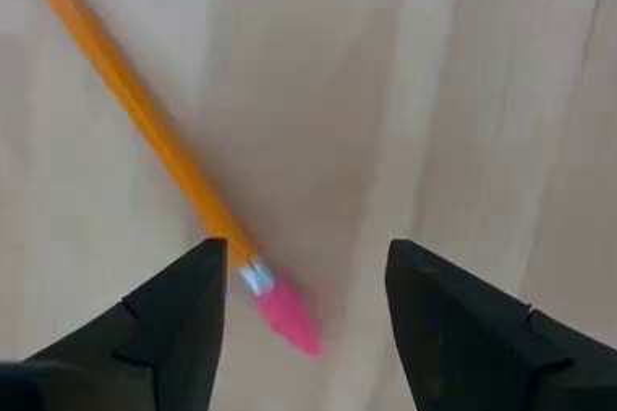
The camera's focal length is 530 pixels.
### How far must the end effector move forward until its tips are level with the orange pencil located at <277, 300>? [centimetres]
approximately 2.7 centimetres

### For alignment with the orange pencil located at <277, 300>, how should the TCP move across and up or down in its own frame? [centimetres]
left by 0.6 centimetres and down by 2.6 centimetres

